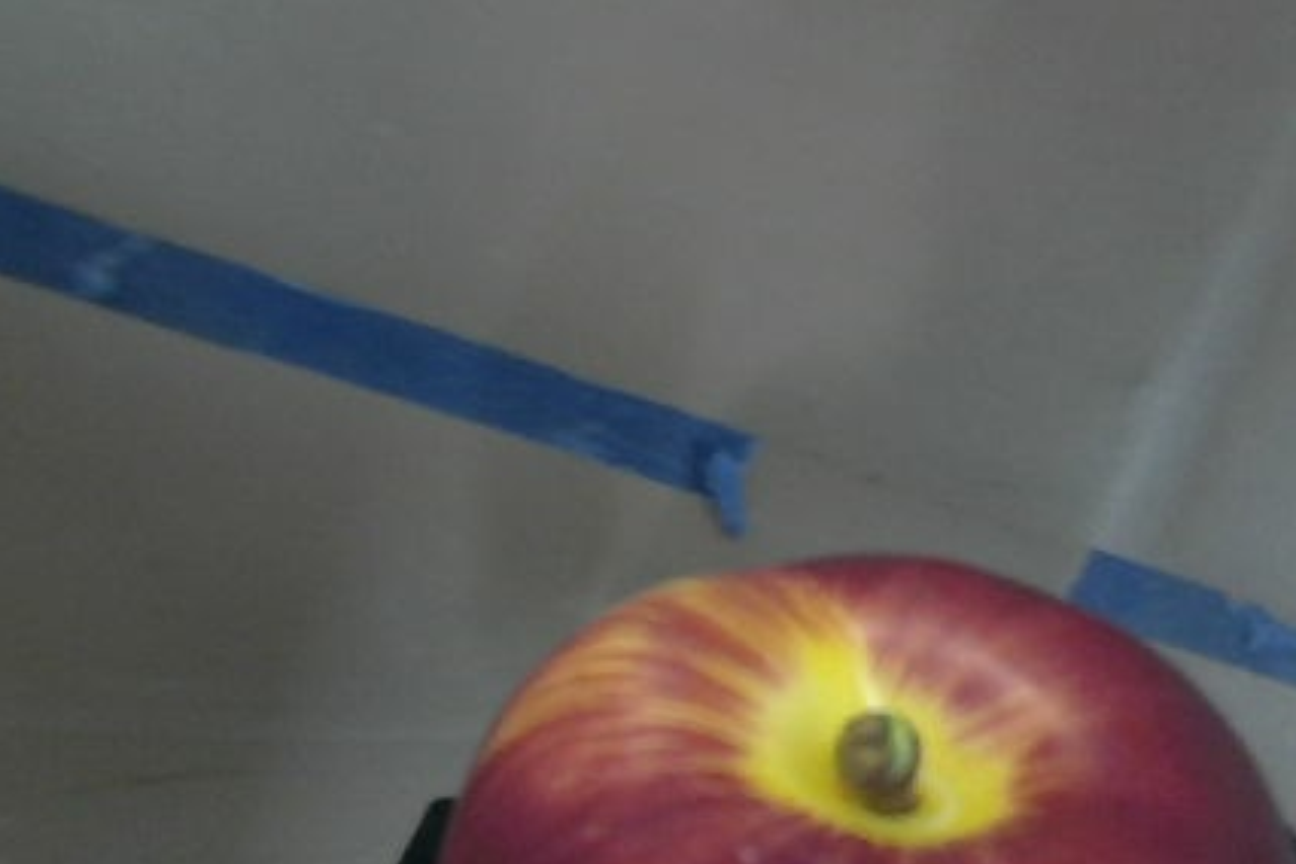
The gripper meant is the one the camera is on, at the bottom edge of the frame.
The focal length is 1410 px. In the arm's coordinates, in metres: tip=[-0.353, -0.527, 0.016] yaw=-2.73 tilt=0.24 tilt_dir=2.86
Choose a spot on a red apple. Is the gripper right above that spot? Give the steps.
Red apple: pixel (865, 804)
Where the gripper would land: (803, 762)
Error right in the image: about -0.006 m, ignoring height (the point only appears right of the landing spot because of the viewpoint)
Error up in the image: about 0.026 m, ignoring height (the point only appears below the landing spot because of the viewpoint)
Image right, in the arm's axes = (cos(yaw), sin(yaw)) = (cos(-2.73), sin(-2.73)) = (-0.916, -0.400)
Image up, in the arm's axes = (-sin(yaw), cos(yaw)) = (0.400, -0.916)
Move = error right * image right + error up * image up = -0.006 * (-0.916, -0.400) + 0.026 * (0.400, -0.916) = (0.016, -0.021) m
Goal = tip + move = (-0.353, -0.527) + (0.016, -0.021) = (-0.337, -0.548) m
Length of the move = sqrt(0.016^2 + (-0.021)^2) = 0.026 m
Lined up (within 0.02 m)? 0.026 >= 0.02, so no
